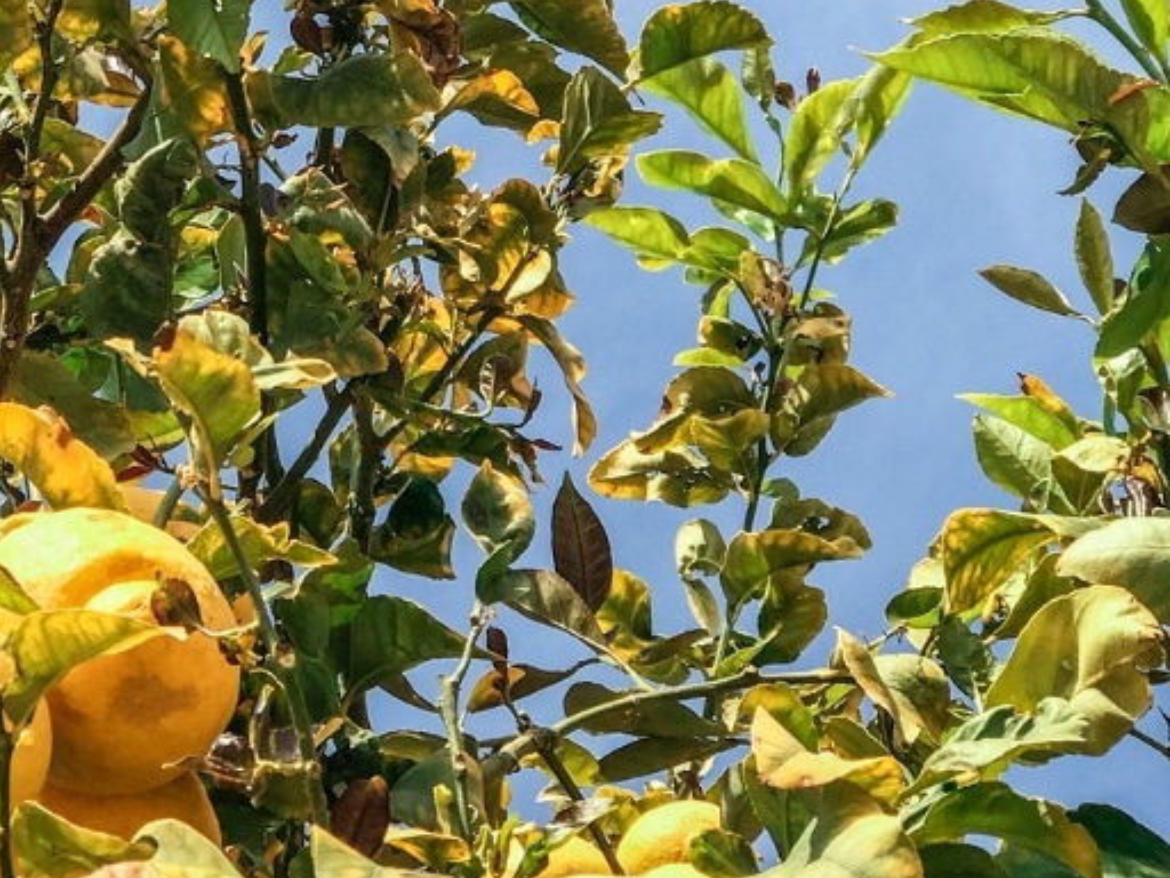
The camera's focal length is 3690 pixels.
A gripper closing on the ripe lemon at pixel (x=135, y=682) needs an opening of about 0.07 m.
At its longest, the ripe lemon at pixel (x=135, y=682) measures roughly 0.09 m.
